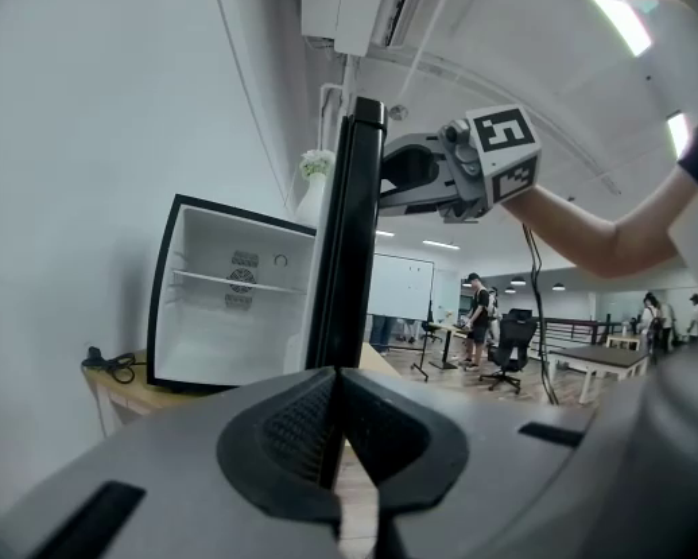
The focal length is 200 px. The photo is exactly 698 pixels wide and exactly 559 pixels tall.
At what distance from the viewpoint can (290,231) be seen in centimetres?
47.1

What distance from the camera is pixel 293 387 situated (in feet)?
0.277

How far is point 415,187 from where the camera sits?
0.673ft

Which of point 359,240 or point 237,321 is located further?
point 237,321

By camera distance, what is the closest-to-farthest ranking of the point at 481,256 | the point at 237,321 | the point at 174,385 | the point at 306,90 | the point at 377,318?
the point at 174,385, the point at 237,321, the point at 306,90, the point at 377,318, the point at 481,256

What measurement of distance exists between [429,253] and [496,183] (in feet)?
19.047

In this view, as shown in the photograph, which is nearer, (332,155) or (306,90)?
(332,155)

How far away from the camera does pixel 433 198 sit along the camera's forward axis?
19.9cm

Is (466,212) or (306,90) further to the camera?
(306,90)

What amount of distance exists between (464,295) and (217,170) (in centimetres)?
649.5

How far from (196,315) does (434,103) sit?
336.4cm

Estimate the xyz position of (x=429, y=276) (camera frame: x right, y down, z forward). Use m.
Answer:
(1.246, -0.035, 3.068)

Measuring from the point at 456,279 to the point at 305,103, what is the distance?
5.614 meters

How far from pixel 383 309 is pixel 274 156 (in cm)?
241.7

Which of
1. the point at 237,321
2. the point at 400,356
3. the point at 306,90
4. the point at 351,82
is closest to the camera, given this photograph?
the point at 237,321

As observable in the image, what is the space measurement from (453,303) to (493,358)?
3.254 m

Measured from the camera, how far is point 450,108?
2125 millimetres

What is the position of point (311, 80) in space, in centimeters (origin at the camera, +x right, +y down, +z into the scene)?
(-40.2, -234.2, 175.2)

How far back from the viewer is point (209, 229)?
442 mm

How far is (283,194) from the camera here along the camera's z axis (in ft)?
7.973

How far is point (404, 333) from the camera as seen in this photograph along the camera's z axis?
207.95 inches

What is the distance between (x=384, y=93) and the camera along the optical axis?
210.5 centimetres

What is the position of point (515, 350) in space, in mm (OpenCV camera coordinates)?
(2366, 1033, 2406)
